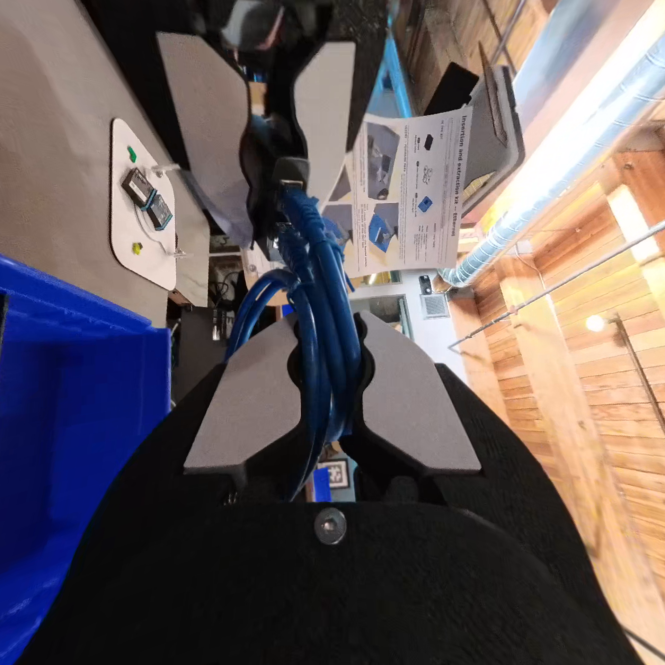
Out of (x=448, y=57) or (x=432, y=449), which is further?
(x=448, y=57)

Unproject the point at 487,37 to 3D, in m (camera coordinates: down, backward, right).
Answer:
(-3.635, -3.434, 1.908)

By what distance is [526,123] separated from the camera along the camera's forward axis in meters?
2.035

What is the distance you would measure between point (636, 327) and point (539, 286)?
3.070ft

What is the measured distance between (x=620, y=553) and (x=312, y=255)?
12.103 ft

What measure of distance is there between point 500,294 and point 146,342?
4.137 meters

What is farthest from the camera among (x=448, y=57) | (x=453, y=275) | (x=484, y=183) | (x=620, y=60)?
(x=448, y=57)

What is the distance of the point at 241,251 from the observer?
47.7 cm

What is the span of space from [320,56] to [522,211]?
104.20 inches

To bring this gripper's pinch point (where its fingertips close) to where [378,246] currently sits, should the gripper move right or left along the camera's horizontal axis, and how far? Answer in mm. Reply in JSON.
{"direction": "right", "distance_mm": 97}

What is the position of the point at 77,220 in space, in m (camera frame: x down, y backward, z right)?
(-0.129, -0.322, -0.295)

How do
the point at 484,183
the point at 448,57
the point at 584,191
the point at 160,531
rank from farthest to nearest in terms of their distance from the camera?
the point at 448,57
the point at 584,191
the point at 484,183
the point at 160,531

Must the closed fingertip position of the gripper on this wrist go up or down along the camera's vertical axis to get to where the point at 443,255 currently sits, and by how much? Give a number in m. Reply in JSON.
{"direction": "up", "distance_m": 0.158}

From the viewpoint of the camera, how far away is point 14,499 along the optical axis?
0.230m

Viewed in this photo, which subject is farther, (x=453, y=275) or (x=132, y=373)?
(x=453, y=275)

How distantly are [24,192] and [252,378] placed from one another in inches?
13.86

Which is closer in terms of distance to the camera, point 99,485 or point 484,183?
point 99,485

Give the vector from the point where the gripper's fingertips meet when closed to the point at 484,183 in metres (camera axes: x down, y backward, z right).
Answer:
(-0.298, -0.428, 0.313)

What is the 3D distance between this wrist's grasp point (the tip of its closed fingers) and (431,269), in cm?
465.2

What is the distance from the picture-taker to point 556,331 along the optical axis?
2.792 metres

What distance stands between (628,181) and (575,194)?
73.3 centimetres

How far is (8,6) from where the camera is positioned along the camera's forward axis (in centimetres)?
26.4

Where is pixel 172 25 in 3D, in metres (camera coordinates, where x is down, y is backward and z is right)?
(-0.094, -0.085, -0.049)

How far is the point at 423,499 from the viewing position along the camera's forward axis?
6.5 centimetres

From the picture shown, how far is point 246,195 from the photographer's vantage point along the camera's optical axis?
0.133 meters

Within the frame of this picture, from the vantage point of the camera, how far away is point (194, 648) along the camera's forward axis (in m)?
0.038

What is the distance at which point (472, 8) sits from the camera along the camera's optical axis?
363.6 centimetres
